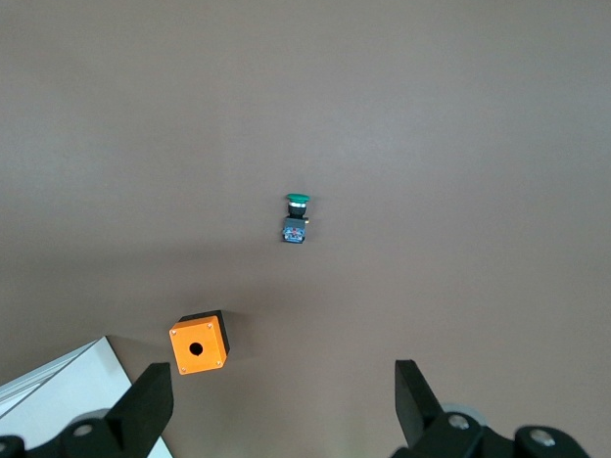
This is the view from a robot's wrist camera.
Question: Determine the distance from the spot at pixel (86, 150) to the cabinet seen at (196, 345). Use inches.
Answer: 14.7

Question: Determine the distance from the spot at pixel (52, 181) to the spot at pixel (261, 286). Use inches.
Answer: 15.6

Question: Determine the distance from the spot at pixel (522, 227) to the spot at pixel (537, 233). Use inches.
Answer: 1.1

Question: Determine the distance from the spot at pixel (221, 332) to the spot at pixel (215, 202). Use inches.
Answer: 8.7

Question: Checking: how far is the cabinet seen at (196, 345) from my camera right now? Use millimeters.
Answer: 619

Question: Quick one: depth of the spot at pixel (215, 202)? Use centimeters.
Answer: 64.3

